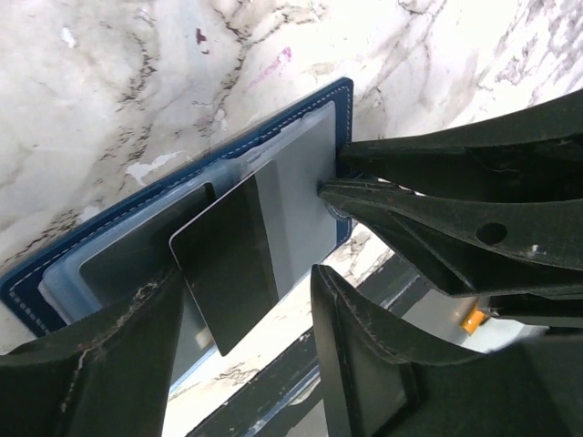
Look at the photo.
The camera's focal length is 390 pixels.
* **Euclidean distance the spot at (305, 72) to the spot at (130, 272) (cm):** 10.3
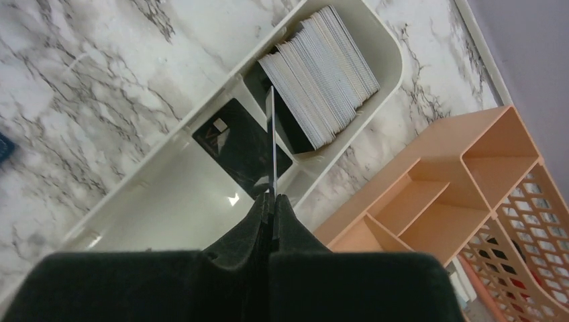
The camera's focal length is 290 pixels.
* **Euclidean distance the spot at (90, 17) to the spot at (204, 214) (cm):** 19.2
